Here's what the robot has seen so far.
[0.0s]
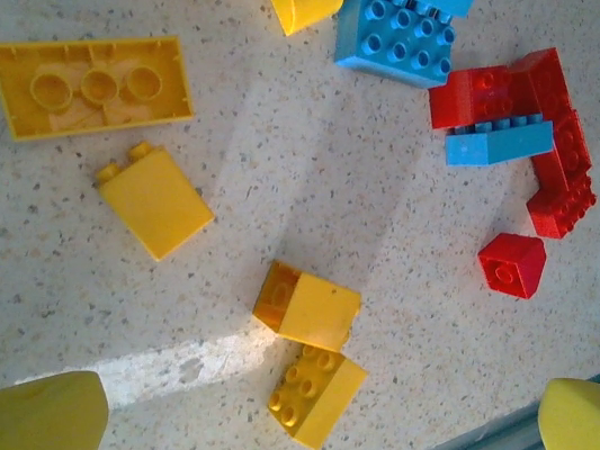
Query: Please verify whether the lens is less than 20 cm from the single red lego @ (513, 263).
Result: No
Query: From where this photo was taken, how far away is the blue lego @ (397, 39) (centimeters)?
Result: 22.5 cm.
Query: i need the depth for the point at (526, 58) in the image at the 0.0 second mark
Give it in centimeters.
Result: Estimated at 28.3 cm.
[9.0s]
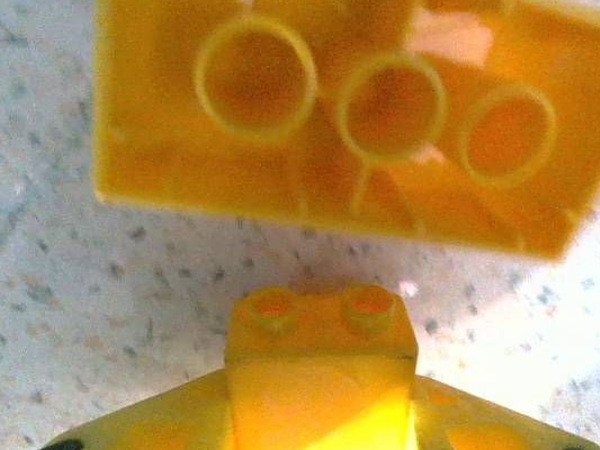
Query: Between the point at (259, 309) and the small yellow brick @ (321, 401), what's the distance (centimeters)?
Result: Roughly 1.9 cm in a straight line.
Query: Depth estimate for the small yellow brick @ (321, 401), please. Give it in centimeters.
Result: Approximately 7.4 cm.
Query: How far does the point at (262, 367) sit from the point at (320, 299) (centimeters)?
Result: roughly 1.6 cm
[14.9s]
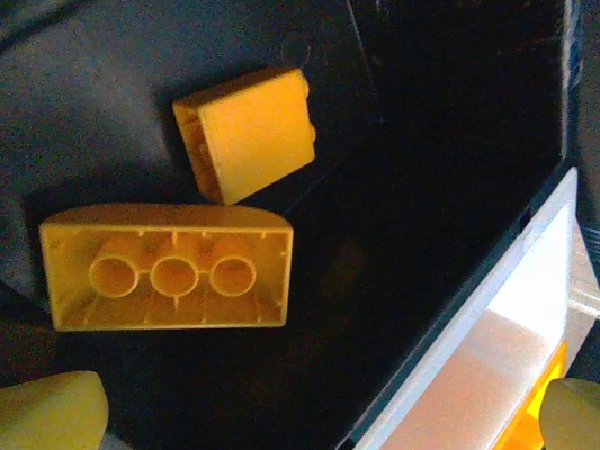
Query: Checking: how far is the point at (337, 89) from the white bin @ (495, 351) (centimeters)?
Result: Around 15.7 cm.
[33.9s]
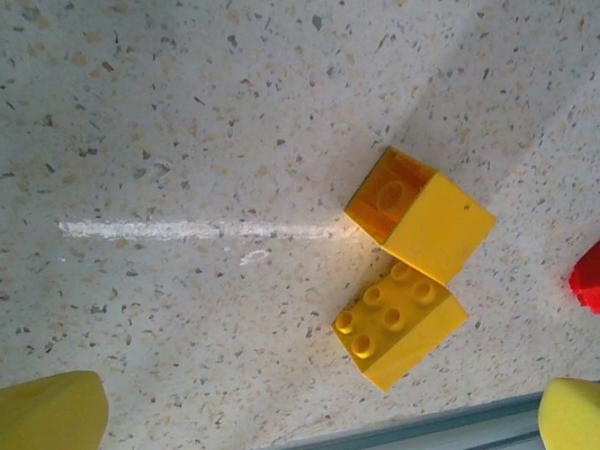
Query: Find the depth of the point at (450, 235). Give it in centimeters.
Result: The depth is 15.5 cm.
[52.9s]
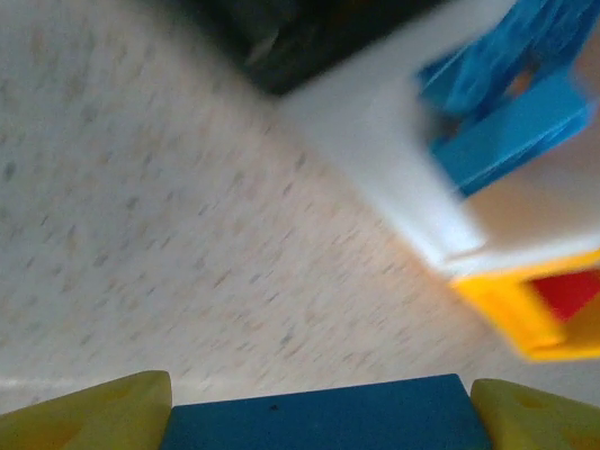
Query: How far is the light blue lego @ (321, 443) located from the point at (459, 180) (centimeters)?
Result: Roughly 13.8 cm in a straight line.
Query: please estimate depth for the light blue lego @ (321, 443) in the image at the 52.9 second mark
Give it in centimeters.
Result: Close to 7.7 cm.
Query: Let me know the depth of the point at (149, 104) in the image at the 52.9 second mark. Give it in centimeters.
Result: The depth is 14.7 cm.
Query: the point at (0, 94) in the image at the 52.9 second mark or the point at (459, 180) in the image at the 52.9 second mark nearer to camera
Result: Looks like the point at (0, 94) in the image at the 52.9 second mark.
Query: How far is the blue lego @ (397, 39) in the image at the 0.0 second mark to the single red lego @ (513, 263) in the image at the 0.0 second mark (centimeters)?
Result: ~16.0 cm
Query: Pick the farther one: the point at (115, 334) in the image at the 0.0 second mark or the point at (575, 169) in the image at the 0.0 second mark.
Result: Farther: the point at (575, 169) in the image at the 0.0 second mark
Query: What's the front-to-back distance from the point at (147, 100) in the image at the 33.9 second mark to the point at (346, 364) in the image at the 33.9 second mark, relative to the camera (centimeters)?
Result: Approximately 7.7 cm.
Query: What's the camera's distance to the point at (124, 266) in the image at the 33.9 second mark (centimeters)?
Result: About 15.3 cm.
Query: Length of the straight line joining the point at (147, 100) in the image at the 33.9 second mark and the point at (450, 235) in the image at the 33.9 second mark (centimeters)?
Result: It's about 11.0 cm.
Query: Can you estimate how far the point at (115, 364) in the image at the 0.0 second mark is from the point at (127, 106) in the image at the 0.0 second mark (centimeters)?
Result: It comes to 11.4 cm.
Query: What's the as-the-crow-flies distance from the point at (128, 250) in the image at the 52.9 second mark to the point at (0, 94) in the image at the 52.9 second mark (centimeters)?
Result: approx 6.1 cm
